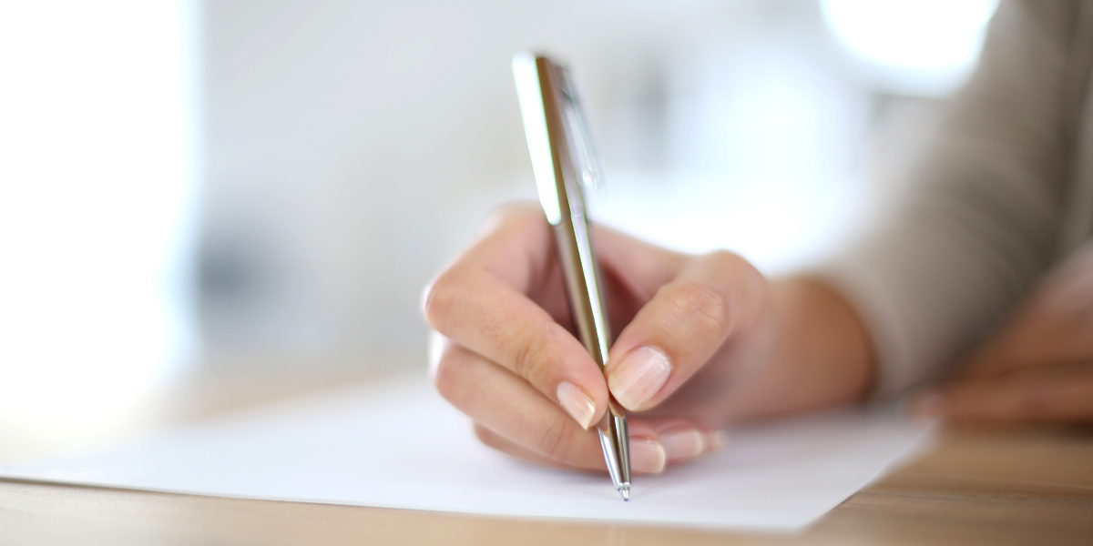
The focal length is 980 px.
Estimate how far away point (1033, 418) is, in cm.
33.2
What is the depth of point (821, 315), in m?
0.386
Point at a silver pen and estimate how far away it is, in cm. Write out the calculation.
Position in the image: (572, 223)
Edges: (539, 55), (628, 498)
Span in pixels = sqrt((628 - 539)^2 + (498 - 55)^2) = 452 px
Actual span ≈ 12.5 cm
Depth = focal length * actual span / span in pixels = 980 * 12.5 / 452 = 27.1 cm
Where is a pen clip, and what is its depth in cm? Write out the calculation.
Position in the image: (580, 137)
Edges: (562, 67), (595, 189)
Span in pixels = sqrt((595 - 562)^2 + (189 - 67)^2) = 126 px
Actual span ≈ 3.9 cm
Depth = focal length * actual span / span in pixels = 980 * 3.9 / 126 = 30.3 cm
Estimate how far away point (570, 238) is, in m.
0.267
